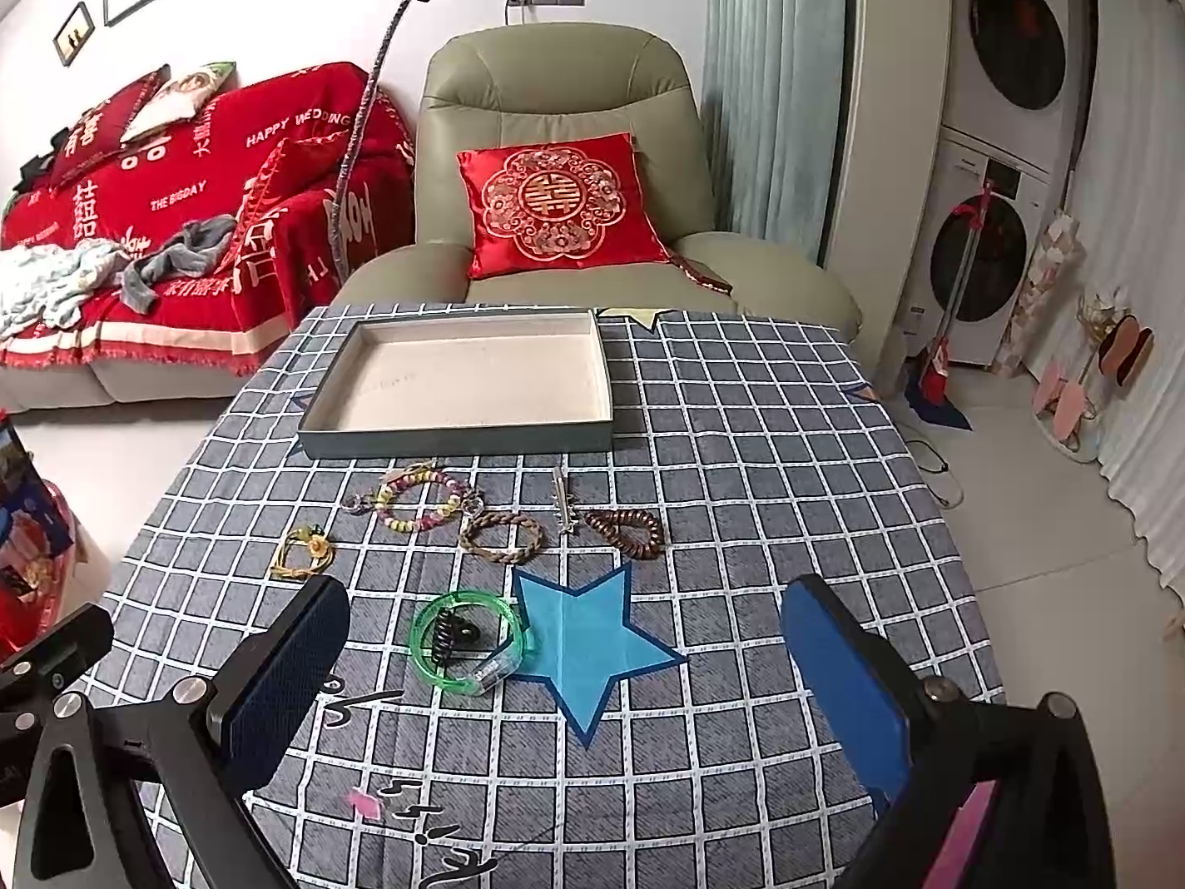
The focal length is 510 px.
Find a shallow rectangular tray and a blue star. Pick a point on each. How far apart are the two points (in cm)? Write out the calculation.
Shallow rectangular tray: pixel (500, 382), depth ≈ 52.5 cm
Blue star: pixel (583, 645), depth ≈ 30.9 cm
Difference across the image ≈ 20.4 cm
Depth difference = 52.5 - 30.9 = 21.6 cm
Distance = √(difference across the image² + depth difference²) = √(20.4² + 21.6²) = 29.7 cm
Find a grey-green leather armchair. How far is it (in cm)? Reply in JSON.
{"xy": [537, 81], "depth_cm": 113.1}
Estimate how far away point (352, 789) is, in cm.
22.8
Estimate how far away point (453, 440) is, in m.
0.441
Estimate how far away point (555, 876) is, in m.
0.196
